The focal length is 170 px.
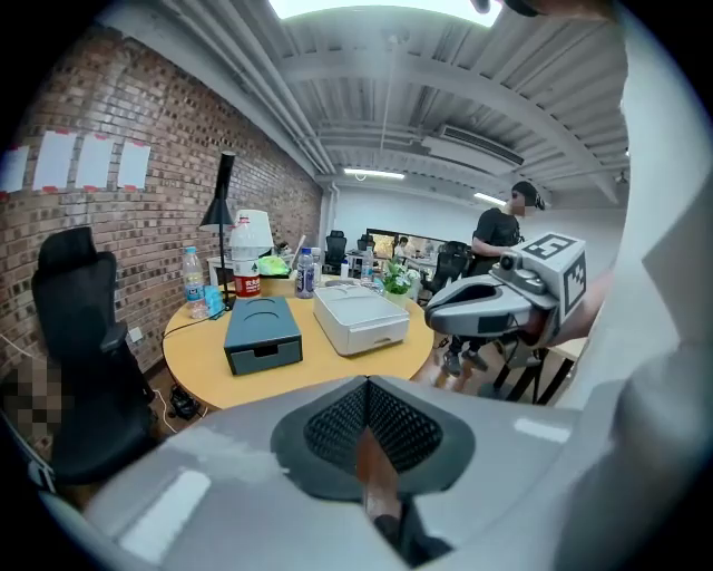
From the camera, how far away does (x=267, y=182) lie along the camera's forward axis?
190.1cm

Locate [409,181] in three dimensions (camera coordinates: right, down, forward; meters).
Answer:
(1.108, -2.335, 3.256)

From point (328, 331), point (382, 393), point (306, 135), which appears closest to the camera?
point (382, 393)

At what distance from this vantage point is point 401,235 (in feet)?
11.844

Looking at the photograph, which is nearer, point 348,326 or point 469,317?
point 469,317

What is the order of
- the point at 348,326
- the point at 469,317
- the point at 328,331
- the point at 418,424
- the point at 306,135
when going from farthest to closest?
the point at 306,135 → the point at 328,331 → the point at 348,326 → the point at 469,317 → the point at 418,424

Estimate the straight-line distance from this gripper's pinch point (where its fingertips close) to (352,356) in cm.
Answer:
29.9

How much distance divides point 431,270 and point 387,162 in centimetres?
234.1

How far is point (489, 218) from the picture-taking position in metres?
1.001

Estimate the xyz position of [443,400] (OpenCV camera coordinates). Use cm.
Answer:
(3.9, 5.3, 6.4)

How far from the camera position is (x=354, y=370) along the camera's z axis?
0.341 metres

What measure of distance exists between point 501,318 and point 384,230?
387.0cm

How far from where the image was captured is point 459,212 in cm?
343.6

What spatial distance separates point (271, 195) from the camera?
6.693 ft

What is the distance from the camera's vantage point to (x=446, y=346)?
5.593 ft

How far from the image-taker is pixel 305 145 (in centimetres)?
224.3

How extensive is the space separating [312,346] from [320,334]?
57 mm

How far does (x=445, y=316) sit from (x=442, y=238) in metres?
4.134

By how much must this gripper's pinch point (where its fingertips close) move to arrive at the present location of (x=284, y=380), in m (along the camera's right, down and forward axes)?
(-0.153, 0.130, 0.178)

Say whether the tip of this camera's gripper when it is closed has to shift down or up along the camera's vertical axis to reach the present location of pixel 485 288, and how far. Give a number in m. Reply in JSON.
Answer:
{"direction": "up", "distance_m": 0.052}

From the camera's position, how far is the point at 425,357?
1.324ft

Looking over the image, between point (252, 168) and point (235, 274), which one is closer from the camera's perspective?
point (235, 274)

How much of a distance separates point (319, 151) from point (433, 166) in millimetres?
2152

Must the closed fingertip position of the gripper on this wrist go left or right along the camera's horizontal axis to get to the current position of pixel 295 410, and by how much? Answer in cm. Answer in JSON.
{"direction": "left", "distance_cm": 3.6}

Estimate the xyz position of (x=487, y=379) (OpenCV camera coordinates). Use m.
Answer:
(1.184, 0.854, 1.211)

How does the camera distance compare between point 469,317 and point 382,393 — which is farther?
point 469,317

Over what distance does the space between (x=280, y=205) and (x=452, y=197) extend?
3537 mm
